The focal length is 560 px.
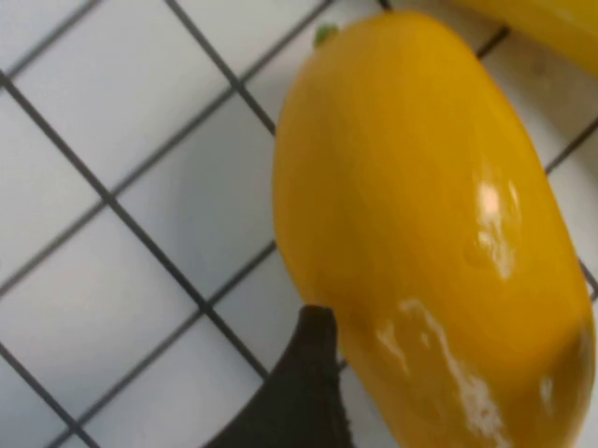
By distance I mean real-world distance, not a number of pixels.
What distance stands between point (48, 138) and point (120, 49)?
0.033 meters

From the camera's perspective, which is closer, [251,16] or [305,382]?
[305,382]

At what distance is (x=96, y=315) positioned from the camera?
6.66 inches

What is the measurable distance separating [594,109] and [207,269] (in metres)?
0.132

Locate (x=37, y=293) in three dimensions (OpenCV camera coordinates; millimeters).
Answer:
(-76, 18, 168)

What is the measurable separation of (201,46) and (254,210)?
0.051m

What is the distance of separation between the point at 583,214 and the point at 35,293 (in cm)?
17.0

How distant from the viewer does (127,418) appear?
17.1 cm

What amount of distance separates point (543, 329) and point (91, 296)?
12.3cm

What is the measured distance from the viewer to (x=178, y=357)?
0.171m

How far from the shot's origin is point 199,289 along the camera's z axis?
17.1 cm

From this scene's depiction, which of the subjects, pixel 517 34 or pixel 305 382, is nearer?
pixel 305 382

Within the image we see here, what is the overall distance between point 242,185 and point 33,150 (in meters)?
0.061

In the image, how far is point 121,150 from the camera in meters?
0.168

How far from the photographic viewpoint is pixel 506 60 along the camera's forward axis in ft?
0.581

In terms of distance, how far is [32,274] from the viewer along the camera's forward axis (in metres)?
0.167

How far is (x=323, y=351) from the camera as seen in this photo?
8.9cm

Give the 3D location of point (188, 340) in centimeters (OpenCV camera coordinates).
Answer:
(-3.2, 3.3, 17.1)

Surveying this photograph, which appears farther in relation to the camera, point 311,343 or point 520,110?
point 520,110

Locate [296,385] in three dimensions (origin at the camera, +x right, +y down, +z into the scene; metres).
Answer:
(0.000, 0.021, 0.079)

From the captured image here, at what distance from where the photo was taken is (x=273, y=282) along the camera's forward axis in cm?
17.2
